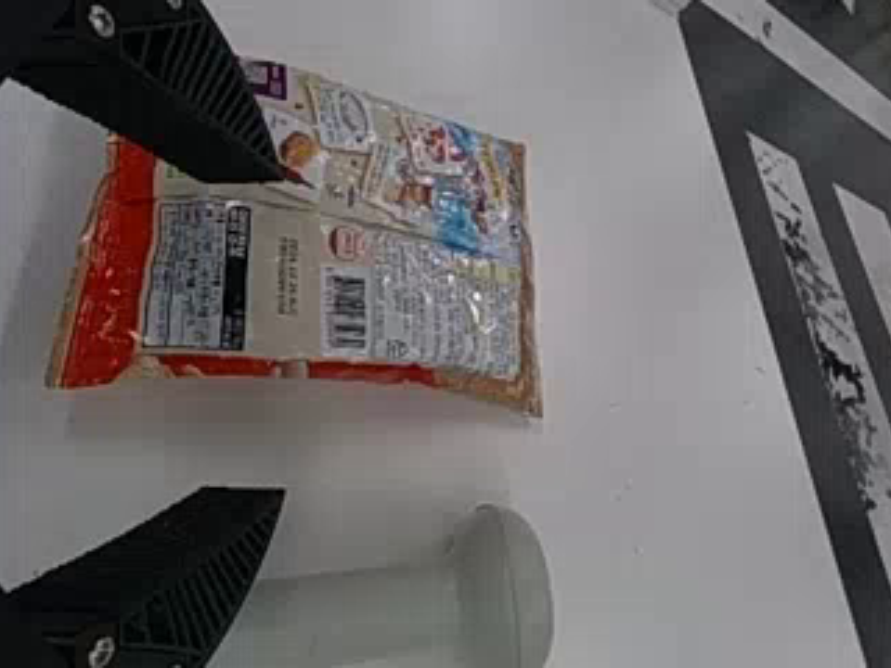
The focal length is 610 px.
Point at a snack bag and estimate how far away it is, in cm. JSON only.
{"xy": [346, 271], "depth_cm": 26.1}
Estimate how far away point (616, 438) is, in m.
0.38
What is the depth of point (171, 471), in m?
0.23
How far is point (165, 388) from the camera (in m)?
0.24
